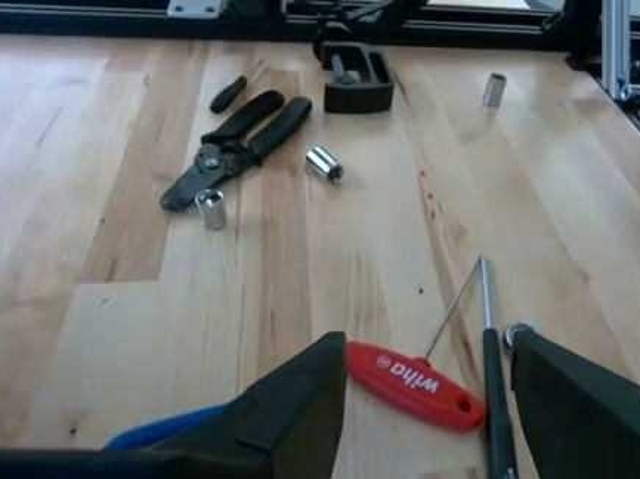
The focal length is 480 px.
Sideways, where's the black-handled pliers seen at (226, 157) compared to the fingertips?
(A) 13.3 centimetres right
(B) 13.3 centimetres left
B
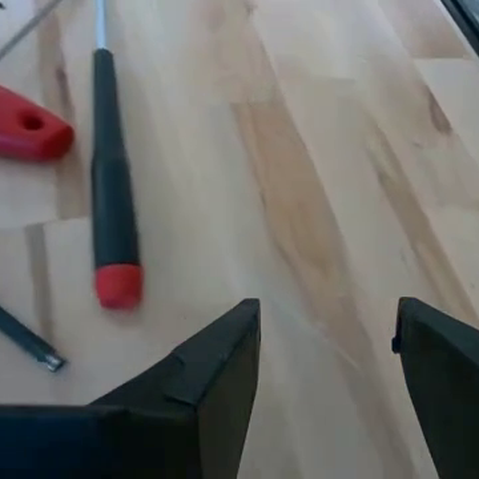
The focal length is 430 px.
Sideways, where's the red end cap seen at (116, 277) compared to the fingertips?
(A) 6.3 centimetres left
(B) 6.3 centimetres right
A
